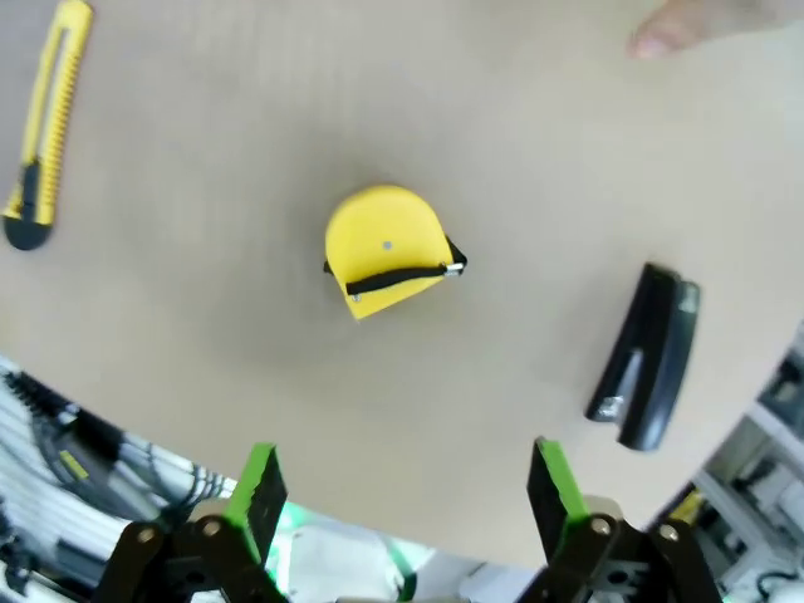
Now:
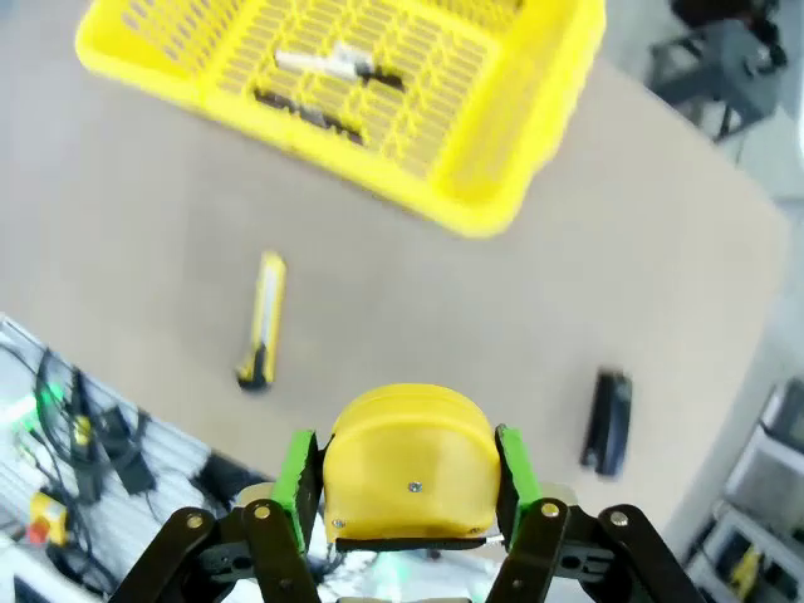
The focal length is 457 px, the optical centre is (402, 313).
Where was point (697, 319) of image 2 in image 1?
[779, 217]
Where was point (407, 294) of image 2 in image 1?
[310, 55]
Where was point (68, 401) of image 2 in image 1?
out of view
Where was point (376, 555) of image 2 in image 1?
hidden
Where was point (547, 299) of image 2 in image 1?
[583, 112]
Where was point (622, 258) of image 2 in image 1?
[704, 83]
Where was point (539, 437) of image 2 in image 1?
[531, 364]
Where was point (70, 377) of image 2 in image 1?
out of view
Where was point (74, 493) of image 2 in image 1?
out of view
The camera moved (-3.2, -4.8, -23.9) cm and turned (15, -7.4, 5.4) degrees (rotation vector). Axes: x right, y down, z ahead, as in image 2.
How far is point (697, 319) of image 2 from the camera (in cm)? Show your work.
Match in image 1: (779, 217)
Lens distortion: too large to triangulate
Depth ~ 48.8 cm
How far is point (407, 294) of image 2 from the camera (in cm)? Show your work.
Match in image 1: (310, 55)
Lens distortion: too large to triangulate
Depth ~ 46.6 cm
